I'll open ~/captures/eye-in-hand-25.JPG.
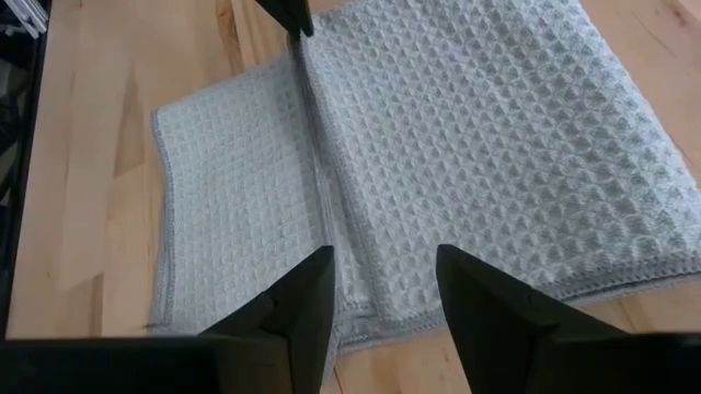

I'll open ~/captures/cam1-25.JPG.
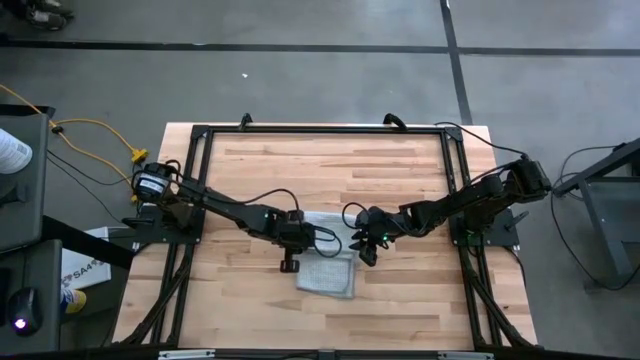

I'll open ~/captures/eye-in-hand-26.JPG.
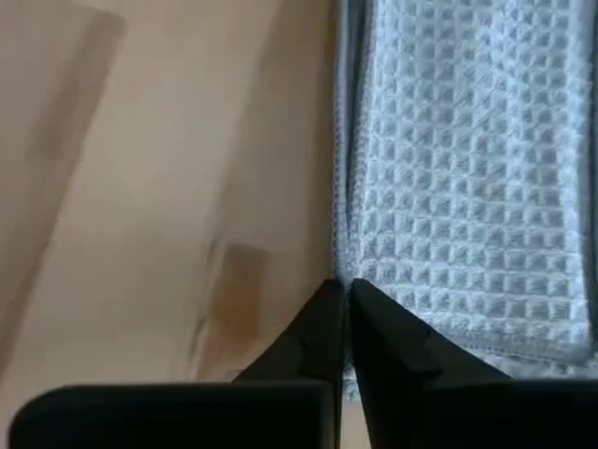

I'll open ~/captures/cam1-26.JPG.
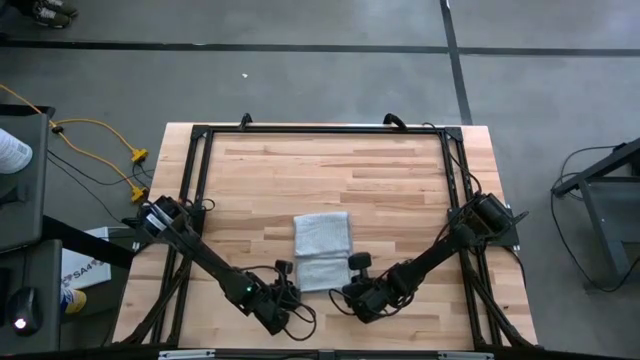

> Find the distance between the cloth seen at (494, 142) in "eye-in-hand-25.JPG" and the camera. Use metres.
Seen from the camera, the cloth seen at (494, 142) in "eye-in-hand-25.JPG" lies at a depth of 0.169 metres.
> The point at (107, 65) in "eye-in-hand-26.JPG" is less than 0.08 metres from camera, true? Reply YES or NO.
NO.
